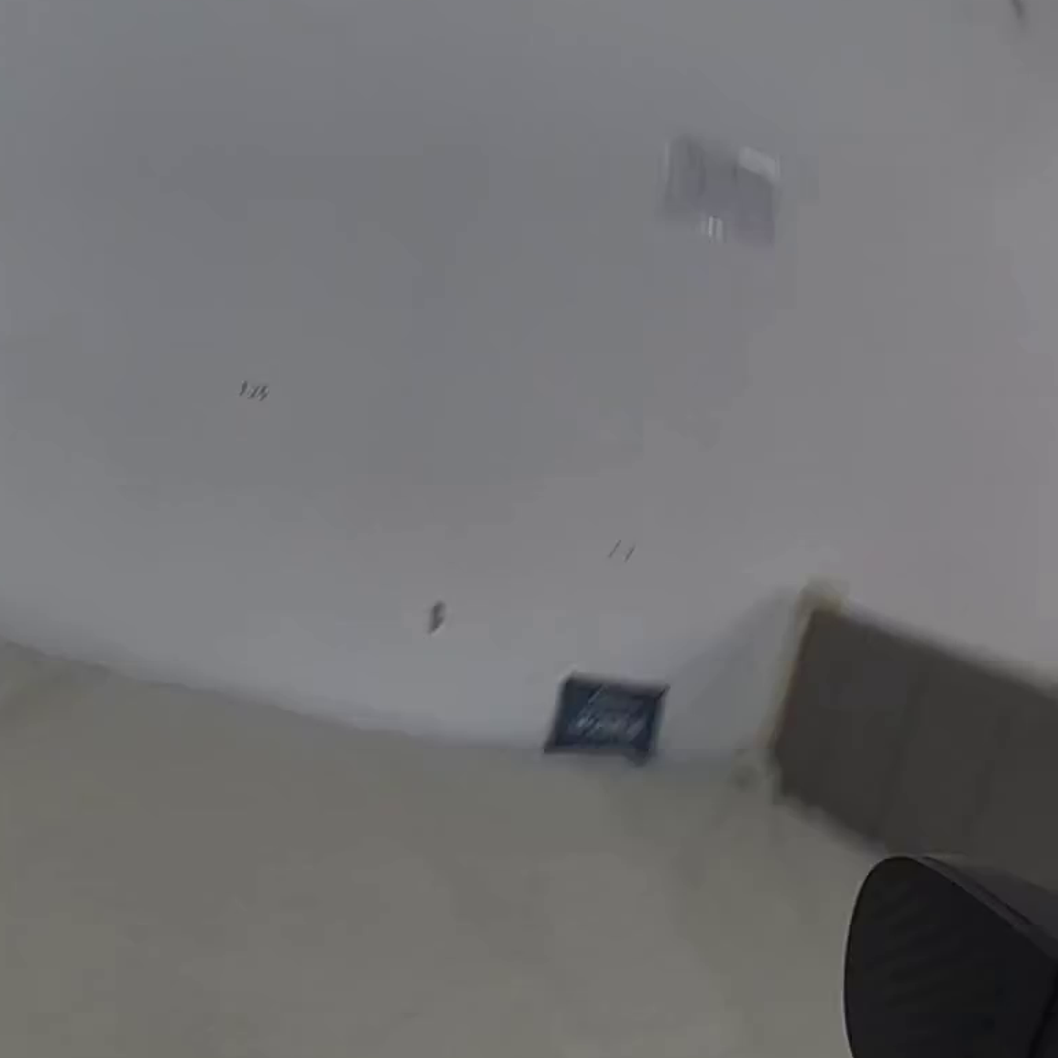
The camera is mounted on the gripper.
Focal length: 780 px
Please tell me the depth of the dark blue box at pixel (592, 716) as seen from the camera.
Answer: Approximately 120.4 centimetres.
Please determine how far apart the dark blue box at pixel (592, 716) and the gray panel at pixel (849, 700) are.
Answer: Approximately 41.1 centimetres.
